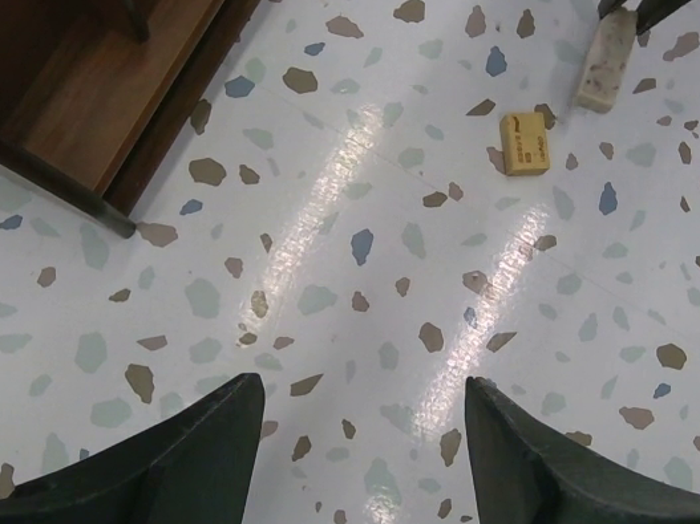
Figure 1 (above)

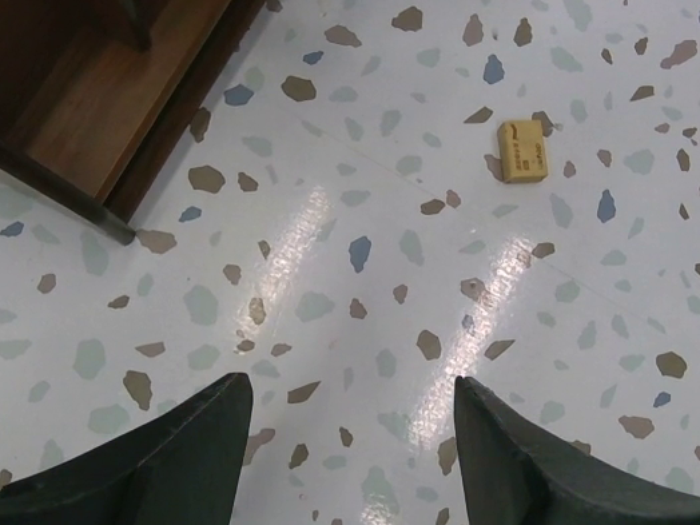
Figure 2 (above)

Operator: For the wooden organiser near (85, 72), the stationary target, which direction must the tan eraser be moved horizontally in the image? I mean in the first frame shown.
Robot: Left
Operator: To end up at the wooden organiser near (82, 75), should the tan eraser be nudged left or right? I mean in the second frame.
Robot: Left
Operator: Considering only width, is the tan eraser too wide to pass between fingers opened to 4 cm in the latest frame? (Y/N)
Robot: N
